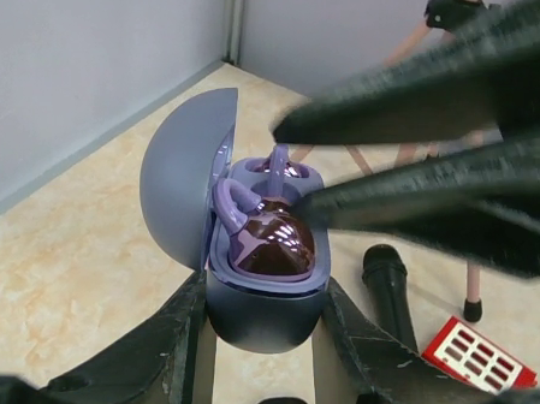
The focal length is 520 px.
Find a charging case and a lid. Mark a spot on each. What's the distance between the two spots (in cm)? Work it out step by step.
Charging case: at (262, 310), depth ≈ 10.7 cm
Lid: at (188, 154), depth ≈ 11.5 cm
Offset in the image plane ≈ 3.7 cm
Depth offset = 11.5 − 10.7 = 0.8 cm
Total distance = √(offset in the image plane² + depth offset²) = √(3.7² + 0.8²) = 3.8 cm
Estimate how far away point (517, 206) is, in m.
0.119
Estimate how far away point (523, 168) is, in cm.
9.7
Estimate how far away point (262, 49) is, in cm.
93.4
